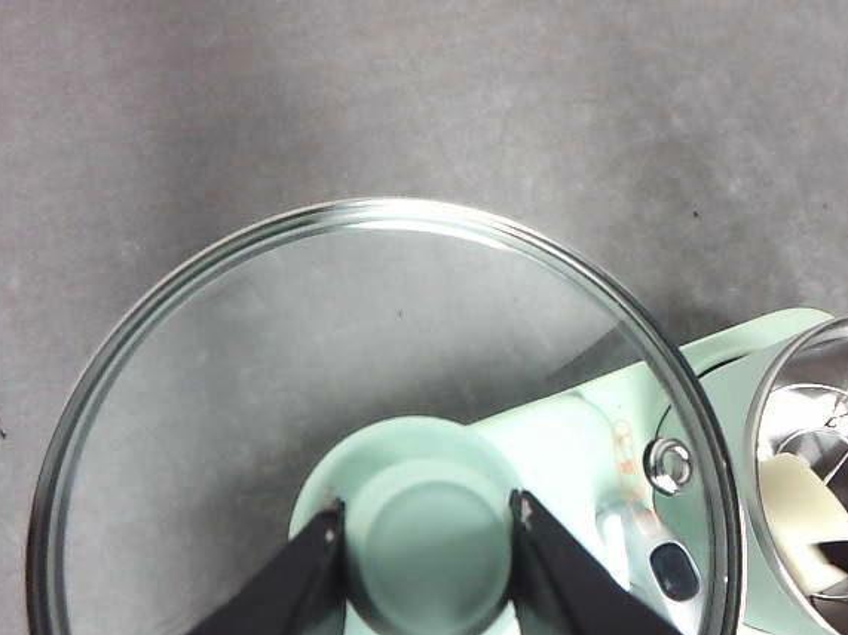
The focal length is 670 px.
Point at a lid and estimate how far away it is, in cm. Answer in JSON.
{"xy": [345, 318], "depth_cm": 42.3}
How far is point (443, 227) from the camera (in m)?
0.168
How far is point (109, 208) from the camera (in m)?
0.413
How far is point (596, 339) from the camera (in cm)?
44.9
